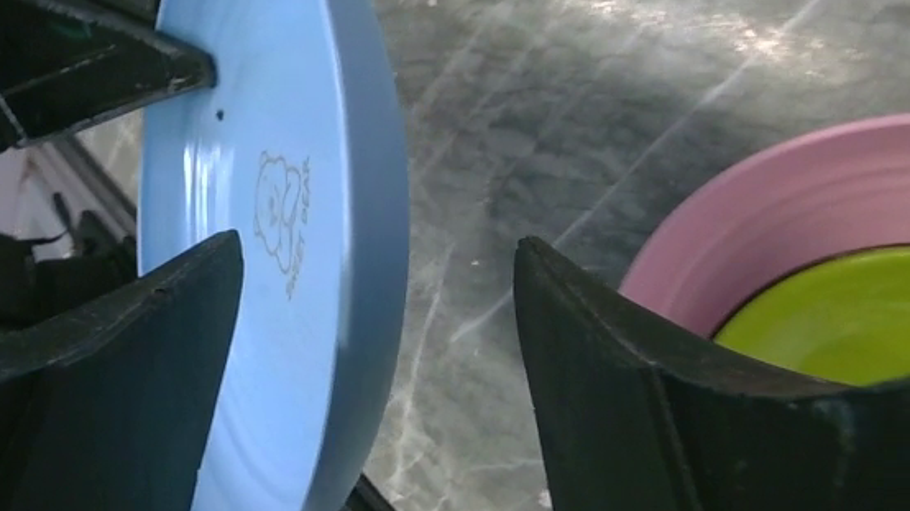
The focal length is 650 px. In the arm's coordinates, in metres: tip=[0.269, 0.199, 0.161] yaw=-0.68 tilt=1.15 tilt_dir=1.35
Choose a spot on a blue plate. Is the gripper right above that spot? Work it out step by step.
Blue plate: at (288, 155)
Where the gripper would land: (653, 236)
Offset right in the picture ≈ -0.056 m
Offset up in the picture ≈ 0.027 m
Picture right, in the arm's axes = (cos(yaw), sin(yaw)) = (cos(-0.68), sin(-0.68)) = (0.778, -0.629)
Picture up, in the arm's axes = (-sin(yaw), cos(yaw)) = (0.629, 0.778)
Move = offset right × picture right + offset up × picture up = -0.056 × (0.778, -0.629) + 0.027 × (0.629, 0.778) = (-0.027, 0.056) m
Target = tip + move = (0.269, 0.199) + (-0.027, 0.056) = (0.242, 0.255) m
Distance to move = √((-0.027)² + 0.056²) = 0.062 m
Lined up (within 0.02 m)? 0.062 ≥ 0.02, so no
